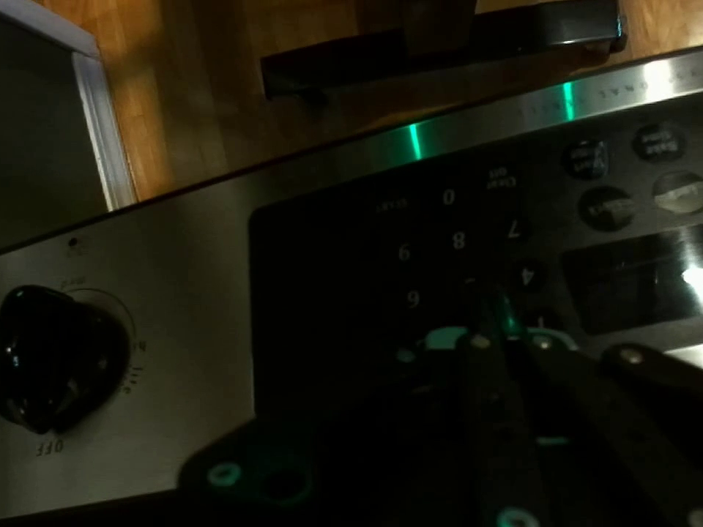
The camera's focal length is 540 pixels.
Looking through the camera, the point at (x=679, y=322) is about 16.1 centimeters away.
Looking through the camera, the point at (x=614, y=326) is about 16.5 centimeters away.
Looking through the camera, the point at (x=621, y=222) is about 17.9 centimeters away.
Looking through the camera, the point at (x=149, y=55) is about 113.4 centimeters away.
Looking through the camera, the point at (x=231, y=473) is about 8.7 centimeters away.
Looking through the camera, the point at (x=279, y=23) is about 108.6 centimeters away.
